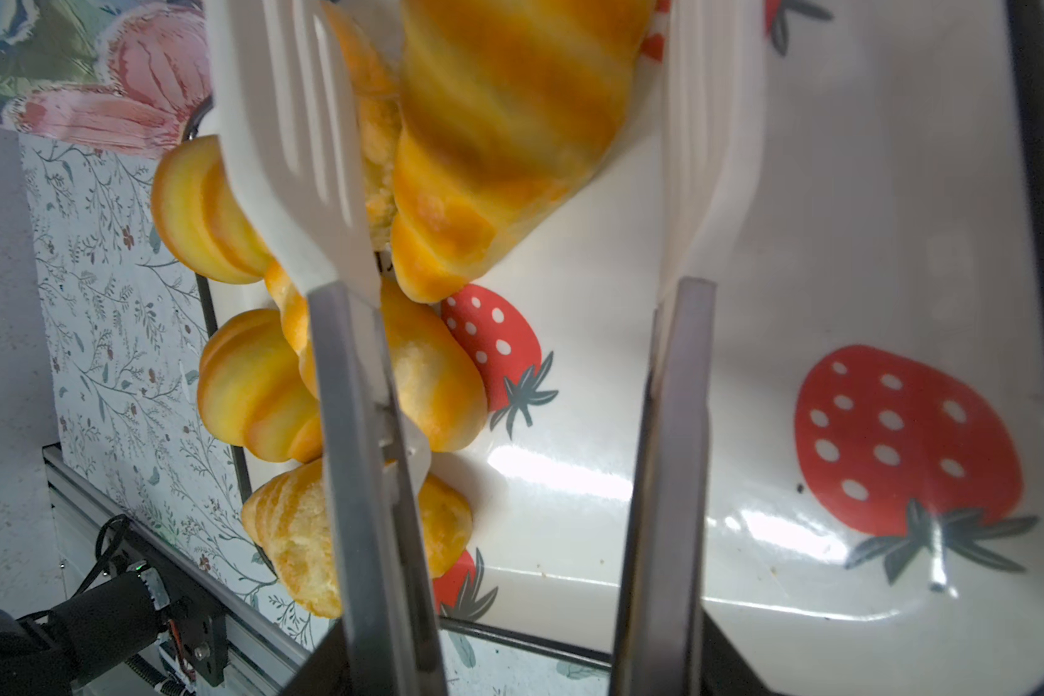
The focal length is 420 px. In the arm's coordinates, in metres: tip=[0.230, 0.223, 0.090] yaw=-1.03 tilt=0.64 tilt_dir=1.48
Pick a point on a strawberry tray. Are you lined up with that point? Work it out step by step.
Strawberry tray: at (843, 237)
Where the gripper would land, going straight down: (622, 468)
Gap right in the image: about 0.061 m
Gap up in the image: about 0.074 m
Image right, in the arm's axes = (cos(yaw), sin(yaw)) = (cos(-1.03), sin(-1.03)) = (0.515, -0.857)
Image up, in the arm's axes = (-sin(yaw), cos(yaw)) = (0.857, 0.515)
Move = gap right * image right + gap up * image up = 0.061 * (0.515, -0.857) + 0.074 * (0.857, 0.515) = (0.095, -0.014) m
New position = tip + move = (0.230, 0.223) + (0.095, -0.014) = (0.325, 0.209) m
Distance to move = sqrt(0.095^2 + (-0.014)^2) = 0.096 m
Lined up (within 0.02 m)? 0.096 >= 0.02, so no
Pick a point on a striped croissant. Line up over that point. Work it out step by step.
Striped croissant: at (500, 105)
Where the gripper would land, going straight down: (622, 468)
Gap right in the image: about -0.020 m
Gap up in the image: about 0.108 m
Image right, in the arm's axes = (cos(yaw), sin(yaw)) = (cos(-1.03), sin(-1.03)) = (0.515, -0.857)
Image up, in the arm's axes = (-sin(yaw), cos(yaw)) = (0.857, 0.515)
Move = gap right * image right + gap up * image up = -0.020 * (0.515, -0.857) + 0.108 * (0.857, 0.515) = (0.082, 0.073) m
New position = tip + move = (0.230, 0.223) + (0.082, 0.073) = (0.312, 0.296) m
Distance to move = sqrt(0.082^2 + 0.073^2) = 0.110 m
Lined up to begin with (within 0.02 m)? 0.110 >= 0.02, so no
